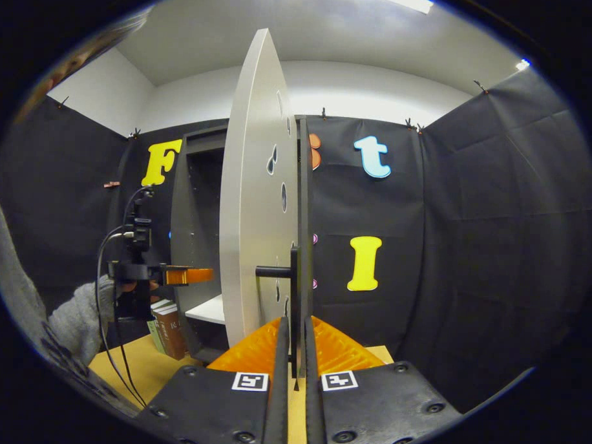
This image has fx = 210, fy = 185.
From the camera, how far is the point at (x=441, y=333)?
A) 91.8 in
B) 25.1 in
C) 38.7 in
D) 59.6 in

B) 25.1 in

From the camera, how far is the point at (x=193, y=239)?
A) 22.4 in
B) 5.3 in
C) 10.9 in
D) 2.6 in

A) 22.4 in

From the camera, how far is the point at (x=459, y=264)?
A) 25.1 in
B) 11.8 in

A) 25.1 in

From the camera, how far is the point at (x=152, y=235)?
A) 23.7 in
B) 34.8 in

B) 34.8 in

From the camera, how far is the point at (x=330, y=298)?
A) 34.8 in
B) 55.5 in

A) 34.8 in

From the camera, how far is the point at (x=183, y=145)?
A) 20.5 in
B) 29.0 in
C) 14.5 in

A) 20.5 in

